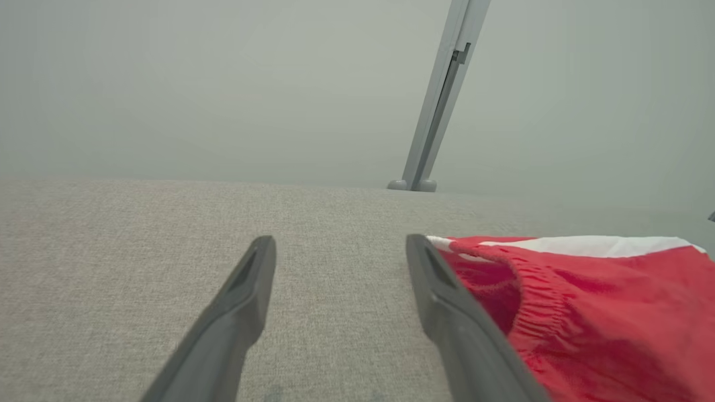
camera to the point at (230, 147) distance pls
In inches, please.
23.2
how far away is the point at (288, 294) from the camera in this shot
In inches, please.
7.8
distance camera the point at (200, 2)
In inches, please.
18.5
For the point at (585, 164) and the point at (183, 49), which is farther from the camera?
point at (585, 164)
